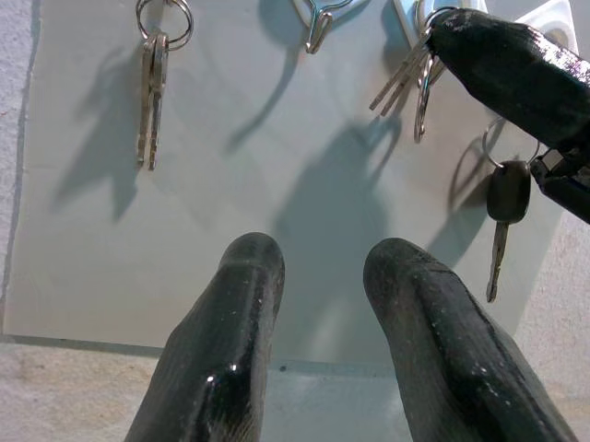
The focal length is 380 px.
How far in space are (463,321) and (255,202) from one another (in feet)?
0.435

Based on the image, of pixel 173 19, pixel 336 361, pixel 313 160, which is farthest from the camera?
pixel 336 361

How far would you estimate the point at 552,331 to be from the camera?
0.268 m

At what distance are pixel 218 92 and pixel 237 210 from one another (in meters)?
0.055

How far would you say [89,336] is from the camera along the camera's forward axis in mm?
184

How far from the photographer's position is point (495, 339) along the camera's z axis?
6.1 centimetres

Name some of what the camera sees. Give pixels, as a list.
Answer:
- metal key ring (422,88)

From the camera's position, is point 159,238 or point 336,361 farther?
point 336,361

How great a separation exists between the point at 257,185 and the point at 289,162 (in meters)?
0.019

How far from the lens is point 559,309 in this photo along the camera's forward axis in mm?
262

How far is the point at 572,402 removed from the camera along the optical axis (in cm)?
29.6

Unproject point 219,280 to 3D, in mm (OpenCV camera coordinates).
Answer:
(-15, 11, 73)

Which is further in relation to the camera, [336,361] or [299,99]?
[336,361]

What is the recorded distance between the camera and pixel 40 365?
183 mm

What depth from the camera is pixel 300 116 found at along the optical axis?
17.7 centimetres

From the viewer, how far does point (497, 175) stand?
211 millimetres

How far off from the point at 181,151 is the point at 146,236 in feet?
0.141

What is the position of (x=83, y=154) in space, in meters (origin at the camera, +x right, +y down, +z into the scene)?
(-0.093, -0.030, 0.159)
